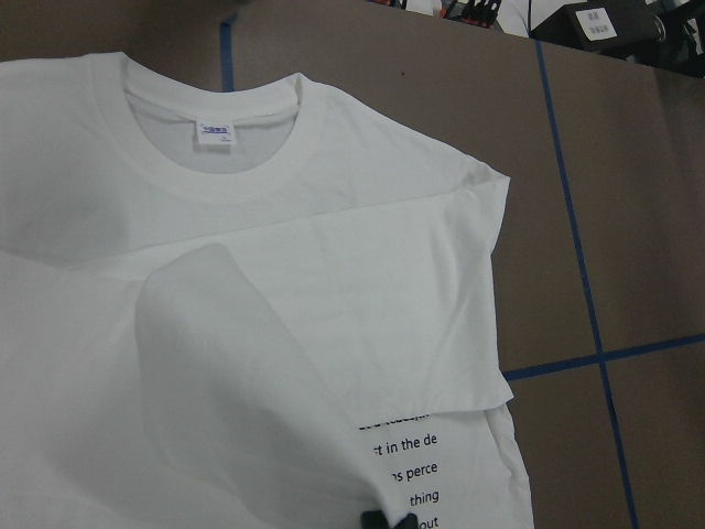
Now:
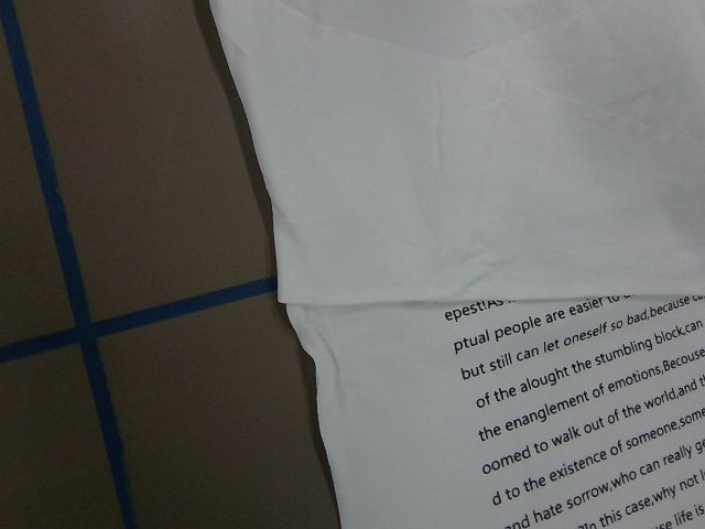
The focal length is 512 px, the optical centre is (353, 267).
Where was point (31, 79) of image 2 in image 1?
out of view
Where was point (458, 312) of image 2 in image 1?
out of view
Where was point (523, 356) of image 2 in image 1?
out of view
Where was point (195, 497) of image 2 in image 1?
out of view
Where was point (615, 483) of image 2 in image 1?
out of view
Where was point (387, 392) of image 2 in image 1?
out of view
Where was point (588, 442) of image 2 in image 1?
out of view
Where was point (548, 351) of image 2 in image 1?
out of view
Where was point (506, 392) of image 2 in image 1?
out of view
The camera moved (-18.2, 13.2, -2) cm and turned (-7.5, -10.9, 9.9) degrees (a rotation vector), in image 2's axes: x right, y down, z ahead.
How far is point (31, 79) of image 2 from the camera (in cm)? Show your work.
In image 1: out of view, so can't triangulate
Estimated depth ≈ 33.0 cm
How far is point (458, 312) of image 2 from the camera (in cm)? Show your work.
In image 1: out of view, so can't triangulate
Estimated depth ≈ 37.0 cm
